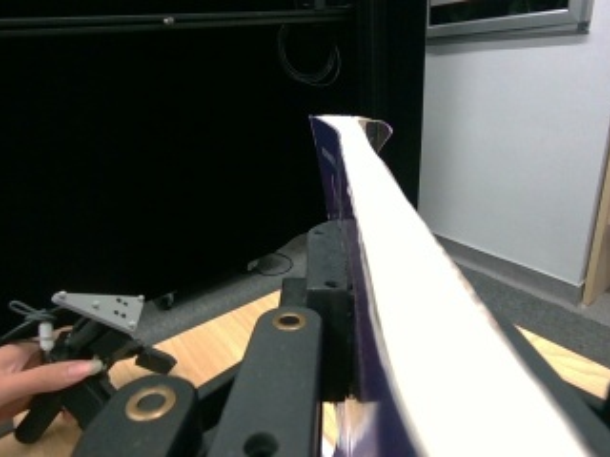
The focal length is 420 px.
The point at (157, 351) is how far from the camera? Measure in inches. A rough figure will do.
~19 in
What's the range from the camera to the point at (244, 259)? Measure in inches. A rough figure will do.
~68 in
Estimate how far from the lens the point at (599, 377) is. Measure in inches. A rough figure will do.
~16 in
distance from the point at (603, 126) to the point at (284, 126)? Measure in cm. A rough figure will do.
~105 cm
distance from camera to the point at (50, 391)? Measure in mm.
~355 mm
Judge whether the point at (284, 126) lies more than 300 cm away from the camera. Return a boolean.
False
